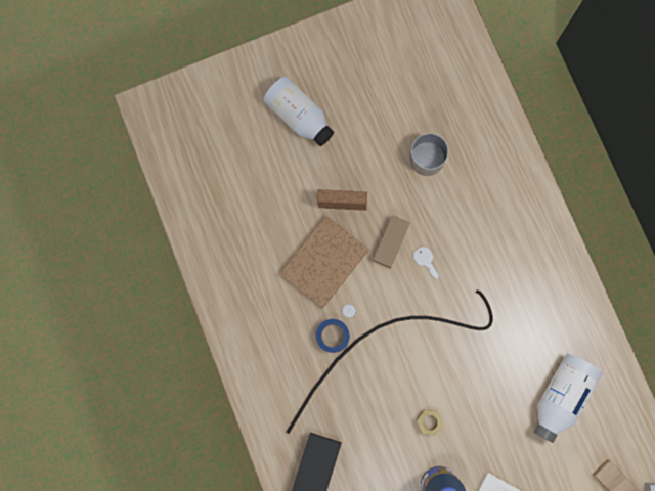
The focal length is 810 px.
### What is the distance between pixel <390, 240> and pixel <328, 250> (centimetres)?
9.0 cm.

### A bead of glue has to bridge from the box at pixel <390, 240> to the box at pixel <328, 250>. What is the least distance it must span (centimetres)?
1.1 cm.

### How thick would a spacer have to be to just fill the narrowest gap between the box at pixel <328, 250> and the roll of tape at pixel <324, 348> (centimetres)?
1.8 cm.

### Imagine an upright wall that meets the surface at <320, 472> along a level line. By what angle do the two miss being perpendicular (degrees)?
0 degrees.

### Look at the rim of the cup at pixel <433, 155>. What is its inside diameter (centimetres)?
5.0 cm.

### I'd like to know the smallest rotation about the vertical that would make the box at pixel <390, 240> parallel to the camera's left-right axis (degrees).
66 degrees.

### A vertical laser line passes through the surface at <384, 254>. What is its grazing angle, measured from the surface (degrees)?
90 degrees.

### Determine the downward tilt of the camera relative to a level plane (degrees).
82 degrees.

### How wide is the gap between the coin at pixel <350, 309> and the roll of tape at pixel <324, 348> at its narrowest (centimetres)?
0.9 cm.

